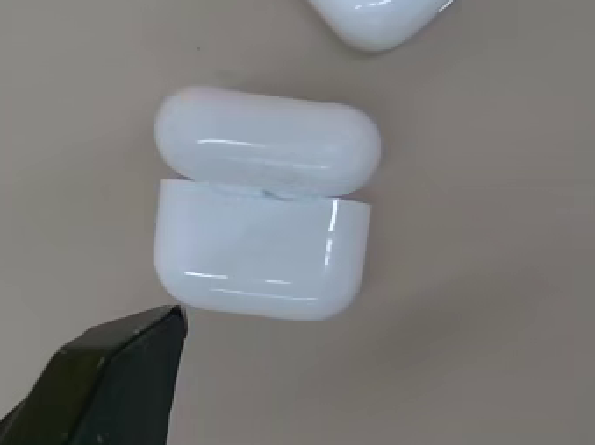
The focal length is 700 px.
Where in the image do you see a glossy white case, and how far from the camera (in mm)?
[260, 205], 146 mm

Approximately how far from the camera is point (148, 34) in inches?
6.88

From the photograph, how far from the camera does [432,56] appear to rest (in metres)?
0.169

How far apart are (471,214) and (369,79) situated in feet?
0.134

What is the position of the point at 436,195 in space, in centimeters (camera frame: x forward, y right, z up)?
(16.6, 3.3, 0.6)

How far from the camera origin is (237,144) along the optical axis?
0.140 meters

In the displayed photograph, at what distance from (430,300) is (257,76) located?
69 millimetres

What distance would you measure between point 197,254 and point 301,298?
0.024 meters

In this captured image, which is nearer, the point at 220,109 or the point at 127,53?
the point at 220,109

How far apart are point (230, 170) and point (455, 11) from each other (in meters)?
0.071

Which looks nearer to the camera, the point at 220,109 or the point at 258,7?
the point at 220,109

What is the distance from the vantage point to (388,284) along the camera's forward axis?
0.163 metres

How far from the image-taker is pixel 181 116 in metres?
0.139

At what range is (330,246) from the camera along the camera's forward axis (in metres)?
0.146

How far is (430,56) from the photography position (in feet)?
0.555

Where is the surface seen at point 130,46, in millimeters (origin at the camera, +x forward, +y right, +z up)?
(175, -40, 42)

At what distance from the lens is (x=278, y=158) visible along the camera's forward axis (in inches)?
5.52
